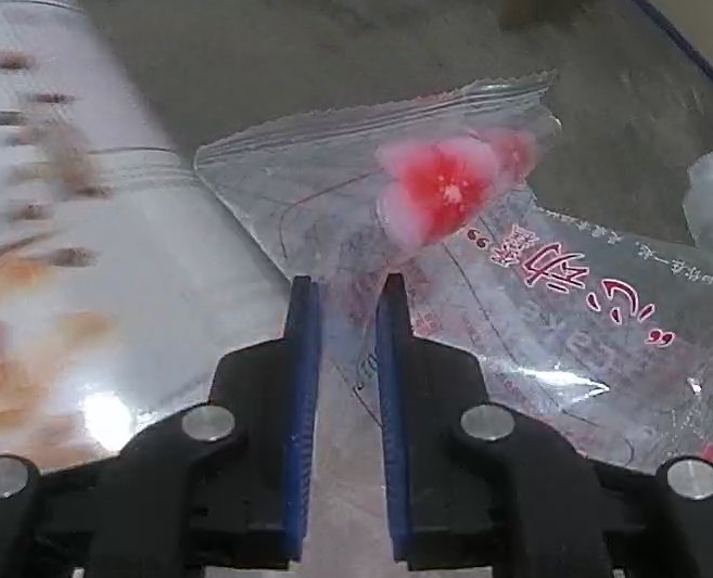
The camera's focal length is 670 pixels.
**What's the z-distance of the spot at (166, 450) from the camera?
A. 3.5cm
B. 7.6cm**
B. 7.6cm

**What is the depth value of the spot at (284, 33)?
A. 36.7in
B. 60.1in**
A. 36.7in

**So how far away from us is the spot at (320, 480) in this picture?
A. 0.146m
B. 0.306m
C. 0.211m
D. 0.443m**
C. 0.211m

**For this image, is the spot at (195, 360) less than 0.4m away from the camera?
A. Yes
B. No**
A. Yes

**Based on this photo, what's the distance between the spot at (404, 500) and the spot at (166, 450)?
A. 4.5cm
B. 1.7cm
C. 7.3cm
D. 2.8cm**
D. 2.8cm

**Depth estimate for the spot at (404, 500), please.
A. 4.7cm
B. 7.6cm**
B. 7.6cm

